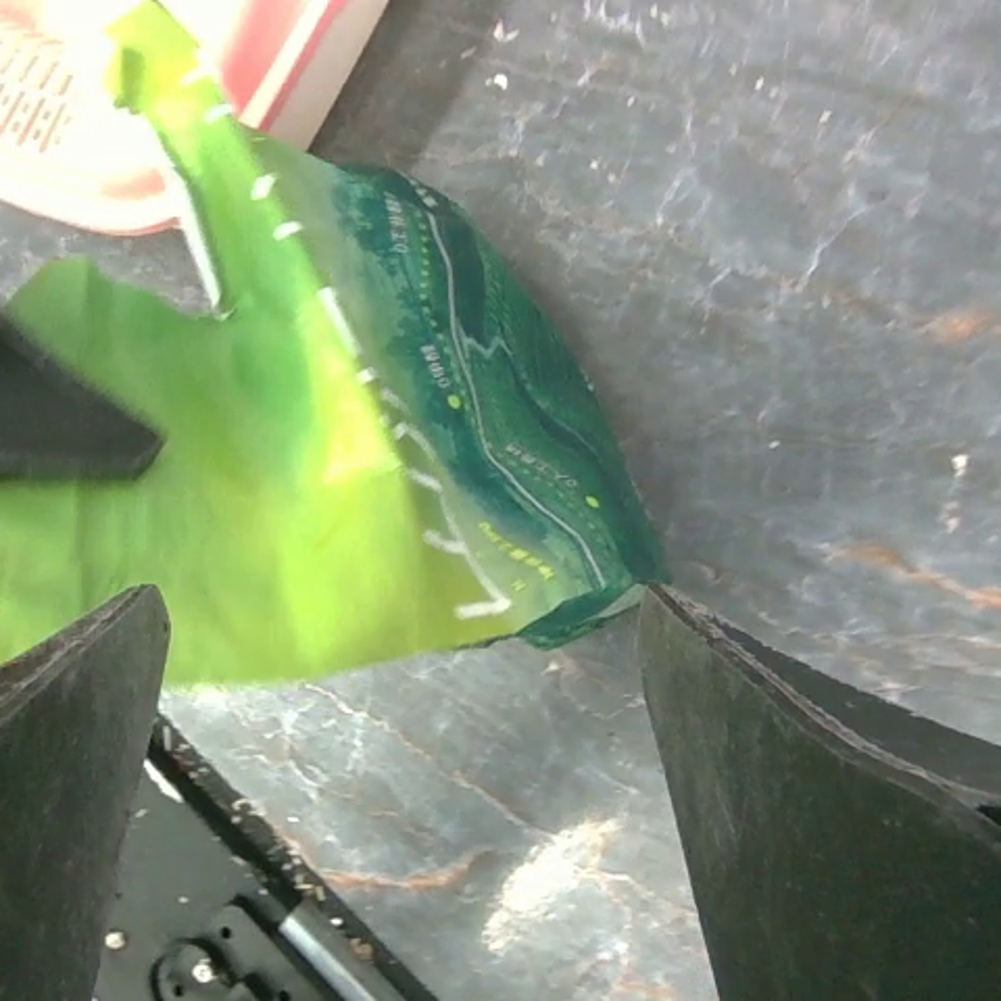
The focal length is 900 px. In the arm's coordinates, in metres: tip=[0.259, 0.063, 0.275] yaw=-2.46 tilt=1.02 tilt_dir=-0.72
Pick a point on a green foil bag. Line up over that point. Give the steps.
Green foil bag: at (380, 511)
Spot straight below the gripper: (462, 607)
Gap right in the image ≈ -0.016 m
Gap up in the image ≈ 0.021 m
Image right, in the arm's axes = (cos(yaw), sin(yaw)) = (cos(-2.46), sin(-2.46)) = (-0.777, -0.630)
Image up, in the arm's axes = (-sin(yaw), cos(yaw)) = (0.630, -0.777)
Move = gap right * image right + gap up * image up = -0.016 * (-0.777, -0.630) + 0.021 * (0.630, -0.777) = (0.026, -0.006) m
New position = tip + move = (0.259, 0.063) + (0.026, -0.006) = (0.285, 0.057) m
Length of the move = sqrt(0.026^2 + (-0.006)^2) = 0.027 m
Lined up before the move (within 0.02 m)? 0.027 >= 0.02, so no
